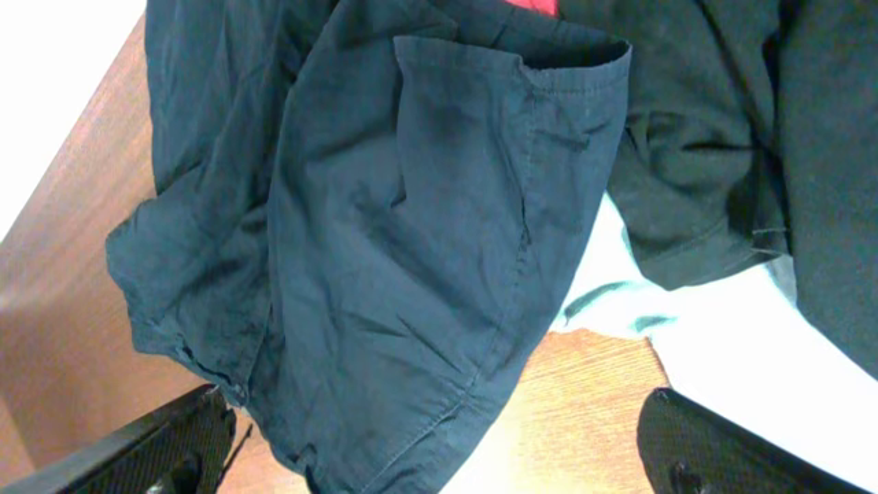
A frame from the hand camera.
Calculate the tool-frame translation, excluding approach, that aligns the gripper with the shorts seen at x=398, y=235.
The gripper should go 0.029 meters left and 0.059 meters down.
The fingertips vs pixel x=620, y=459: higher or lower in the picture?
The fingertips are higher in the picture.
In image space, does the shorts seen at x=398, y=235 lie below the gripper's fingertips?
No.
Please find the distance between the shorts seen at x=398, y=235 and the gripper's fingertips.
Around 0.240 meters, I'd say.
